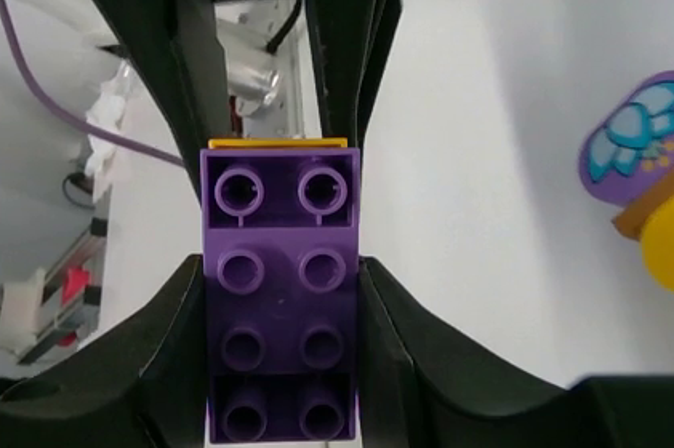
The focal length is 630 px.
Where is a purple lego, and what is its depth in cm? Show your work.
Location: (277, 205)
Endpoints: (280, 149), (280, 440)
Size in the image = 440 - 149 = 291 px
Physical size ≈ 6.1 cm
Distance = focal length · physical size / size in the image = 630 · 6.1 / 291 = 13.2 cm
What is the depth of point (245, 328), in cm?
12.4
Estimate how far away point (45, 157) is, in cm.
143.2
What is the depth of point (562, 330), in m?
0.302
